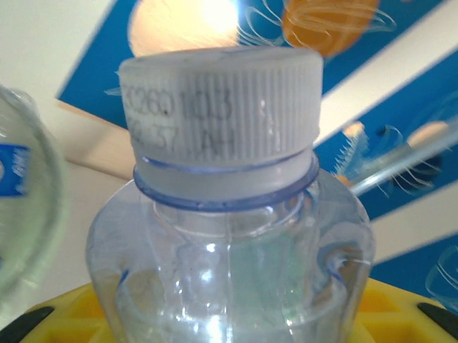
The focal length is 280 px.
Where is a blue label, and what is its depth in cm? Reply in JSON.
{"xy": [15, 156], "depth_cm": 21.9}
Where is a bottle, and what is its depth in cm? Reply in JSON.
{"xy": [32, 185], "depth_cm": 23.6}
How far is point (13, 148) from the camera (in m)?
0.22
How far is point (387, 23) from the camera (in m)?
0.49
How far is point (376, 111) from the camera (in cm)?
67.1
